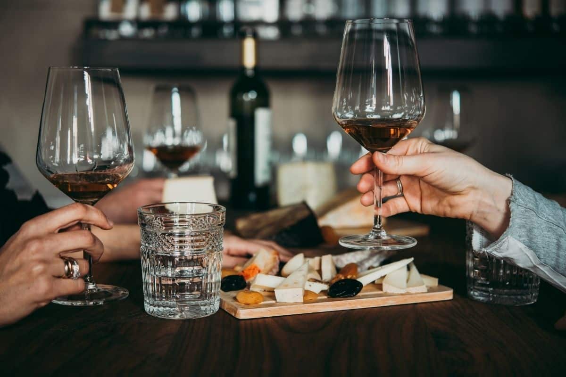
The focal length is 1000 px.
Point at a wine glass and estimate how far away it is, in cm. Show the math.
Position in the image: (85, 148)
Endpoints: (81, 68), (93, 304)
Size in pixels = √((93 - 81)² + (304 - 68)²) = 236 px
True size ≈ 22.1 cm
Distance from the camera = focal length × true size / size in pixels = 1000 × 22.1 / 236 = 93.6 cm
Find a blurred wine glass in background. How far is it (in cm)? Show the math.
Position in the image: (174, 127)
Endpoints: (173, 85), (175, 176)
Size in pixels = √((175 - 173)² + (176 - 85)²) = 91 px
True size ≈ 13.8 cm
Distance from the camera = focal length × true size / size in pixels = 1000 × 13.8 / 91 = 151.6 cm
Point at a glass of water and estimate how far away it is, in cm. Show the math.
Position in the image: (181, 258)
Endpoints: (180, 318), (183, 203)
Size in pixels = √((183 - 180)² + (318 - 203)²) = 115 px
True size ≈ 10.5 cm
Distance from the camera = focal length × true size / size in pixels = 1000 × 10.5 / 115 = 91.3 cm
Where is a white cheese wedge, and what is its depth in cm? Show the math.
Position in the image: (381, 271)
Endpoints: (357, 280), (412, 258)
Size in pixels = √((412 - 357)² + (280 - 258)²) = 59 px
True size ≈ 5.8 cm
Distance from the camera = focal length × true size / size in pixels = 1000 × 5.8 / 59 = 98.3 cm
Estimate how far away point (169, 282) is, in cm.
90.8
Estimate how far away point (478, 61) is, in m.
1.923
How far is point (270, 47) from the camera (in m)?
1.963
